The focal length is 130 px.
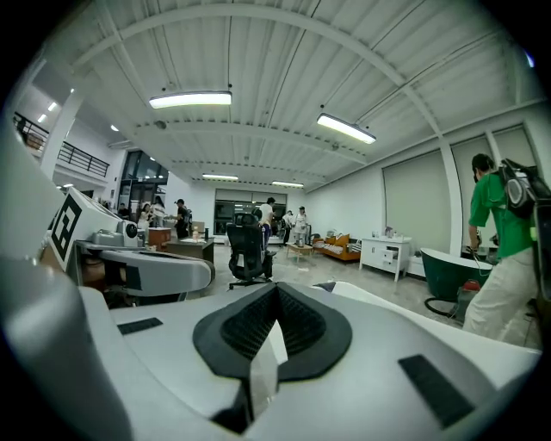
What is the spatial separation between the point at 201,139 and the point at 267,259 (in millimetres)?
3038

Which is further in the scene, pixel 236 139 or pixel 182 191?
pixel 182 191

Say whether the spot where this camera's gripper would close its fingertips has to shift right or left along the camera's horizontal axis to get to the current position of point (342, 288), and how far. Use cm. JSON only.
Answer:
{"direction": "right", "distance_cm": 51.9}

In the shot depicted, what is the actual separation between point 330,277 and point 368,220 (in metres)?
2.002

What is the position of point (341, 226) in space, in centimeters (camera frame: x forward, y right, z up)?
(416.8, 219.9, -26.1)

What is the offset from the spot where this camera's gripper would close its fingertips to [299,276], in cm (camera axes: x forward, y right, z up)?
(238.5, 45.8, -111.8)

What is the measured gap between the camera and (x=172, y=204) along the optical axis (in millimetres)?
4859

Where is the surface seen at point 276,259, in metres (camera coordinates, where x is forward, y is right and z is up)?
(3.665, -0.005, -1.197)

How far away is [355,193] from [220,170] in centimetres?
448.5

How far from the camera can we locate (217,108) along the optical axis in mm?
1696

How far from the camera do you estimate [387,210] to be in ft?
8.666

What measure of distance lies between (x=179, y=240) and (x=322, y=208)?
197.44 inches

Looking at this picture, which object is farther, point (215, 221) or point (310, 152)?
point (215, 221)

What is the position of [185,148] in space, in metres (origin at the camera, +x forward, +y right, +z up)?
(2.828, -2.463, 1.885)

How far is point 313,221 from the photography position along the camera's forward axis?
19.154 ft

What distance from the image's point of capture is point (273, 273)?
102.66 inches

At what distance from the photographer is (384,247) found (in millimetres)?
2171

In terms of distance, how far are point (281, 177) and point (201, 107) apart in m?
3.401

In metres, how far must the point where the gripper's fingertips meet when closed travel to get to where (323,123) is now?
2.277

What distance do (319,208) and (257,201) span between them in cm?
271.4

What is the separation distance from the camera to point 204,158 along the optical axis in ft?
11.573

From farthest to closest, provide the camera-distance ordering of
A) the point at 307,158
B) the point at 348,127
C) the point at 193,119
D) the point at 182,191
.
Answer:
the point at 182,191
the point at 307,158
the point at 193,119
the point at 348,127

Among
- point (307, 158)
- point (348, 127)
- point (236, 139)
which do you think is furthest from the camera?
point (307, 158)

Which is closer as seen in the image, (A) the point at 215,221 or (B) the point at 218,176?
(B) the point at 218,176

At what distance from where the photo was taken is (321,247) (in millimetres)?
4070

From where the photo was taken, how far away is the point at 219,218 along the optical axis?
17.623 ft

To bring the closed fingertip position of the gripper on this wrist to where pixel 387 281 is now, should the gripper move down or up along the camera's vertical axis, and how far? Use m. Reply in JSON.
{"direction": "down", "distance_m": 1.147}
